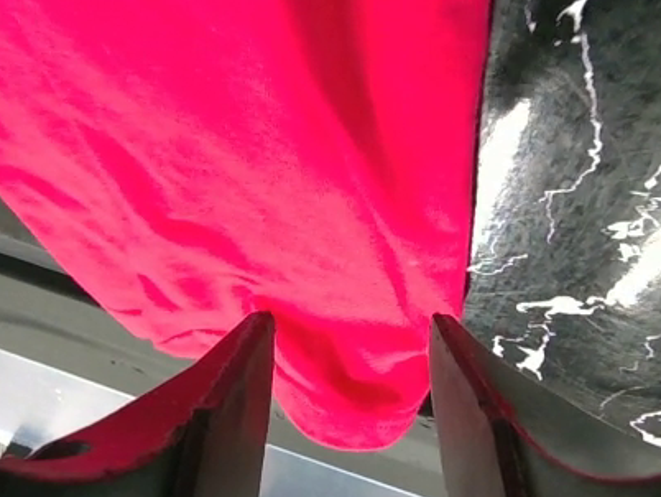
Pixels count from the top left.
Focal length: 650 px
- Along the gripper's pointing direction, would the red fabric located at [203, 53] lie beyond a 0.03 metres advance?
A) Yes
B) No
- A)
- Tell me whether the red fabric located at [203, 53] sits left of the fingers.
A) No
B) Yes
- B)
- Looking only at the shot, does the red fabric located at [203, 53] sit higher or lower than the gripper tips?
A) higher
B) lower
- A)
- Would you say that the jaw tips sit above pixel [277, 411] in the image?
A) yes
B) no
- A)
